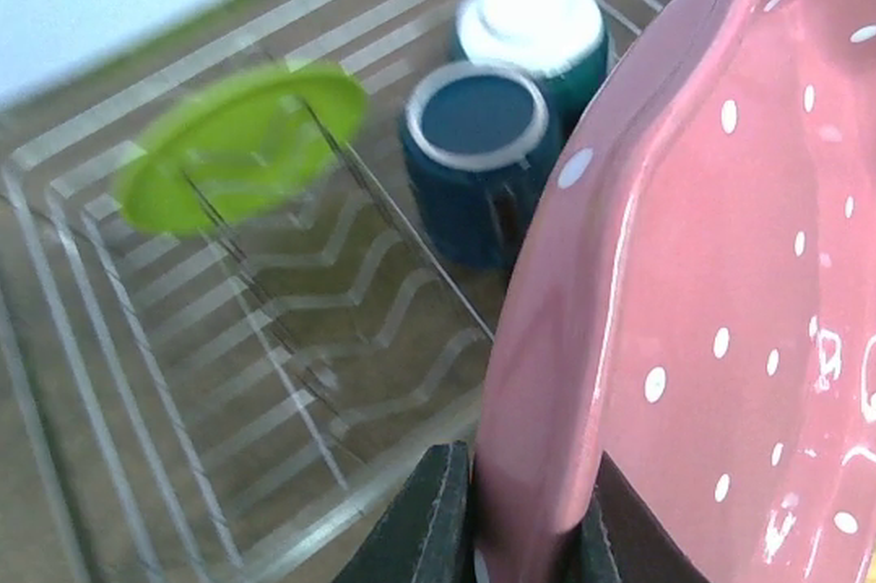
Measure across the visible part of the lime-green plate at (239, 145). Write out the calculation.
Physical size: about 14.4 cm
Opposite edges: (120, 211), (359, 83)
Size in pixels = sqrt((359 - 120)^2 + (211 - 83)^2) = 271 px
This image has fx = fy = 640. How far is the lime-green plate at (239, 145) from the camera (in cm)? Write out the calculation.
Distance = focal length * physical size / size in pixels = 640 * 14.4 / 271 = 34.0 cm
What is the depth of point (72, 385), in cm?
39.8
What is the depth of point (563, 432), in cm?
6.9
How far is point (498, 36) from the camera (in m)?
0.390
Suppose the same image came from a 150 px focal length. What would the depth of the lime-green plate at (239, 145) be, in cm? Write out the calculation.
Distance = focal length * physical size / size in pixels = 150 * 14.4 / 271 = 8.0 cm
